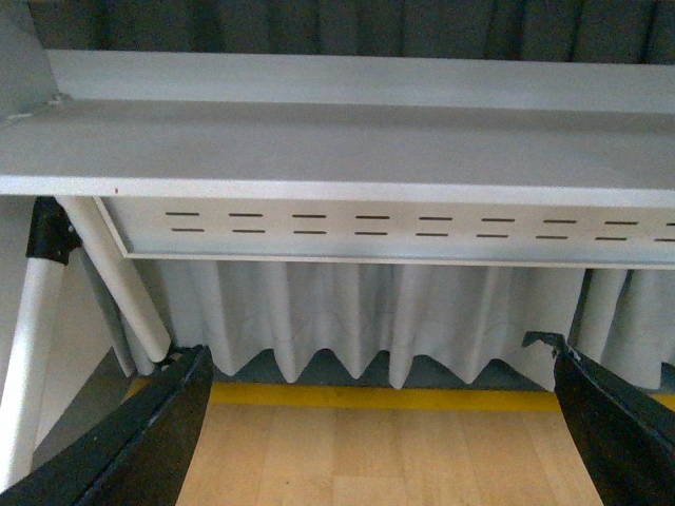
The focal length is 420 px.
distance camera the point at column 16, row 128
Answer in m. 0.492 m
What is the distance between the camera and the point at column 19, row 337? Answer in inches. 20.5 in
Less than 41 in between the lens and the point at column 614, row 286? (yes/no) yes
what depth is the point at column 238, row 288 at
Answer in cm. 77.4 cm
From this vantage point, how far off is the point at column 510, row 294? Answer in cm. 76.4 cm
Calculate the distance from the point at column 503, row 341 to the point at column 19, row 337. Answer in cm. 77.9 cm
